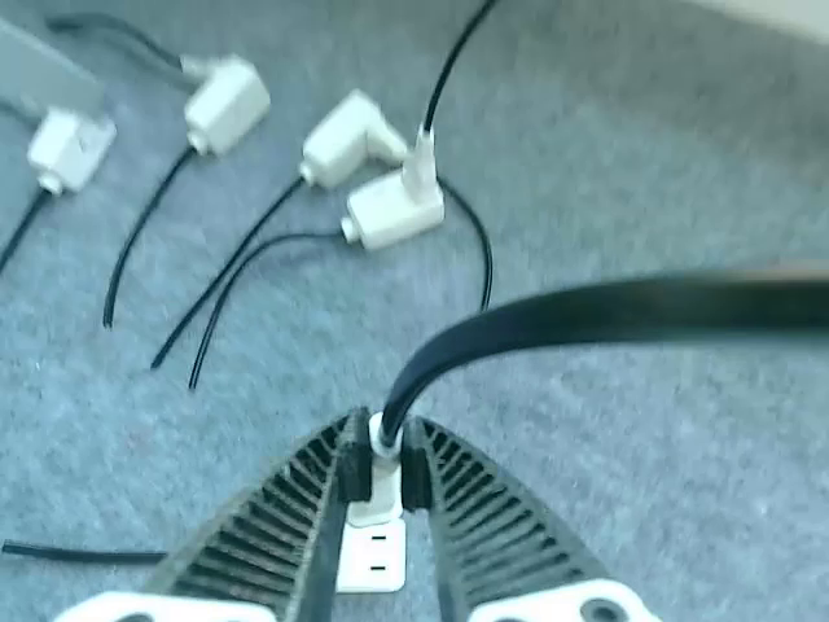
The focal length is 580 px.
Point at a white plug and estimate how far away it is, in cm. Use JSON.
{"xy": [70, 143], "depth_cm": 34.2}
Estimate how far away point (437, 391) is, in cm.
29.6
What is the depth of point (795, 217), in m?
0.323
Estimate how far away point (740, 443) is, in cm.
27.9
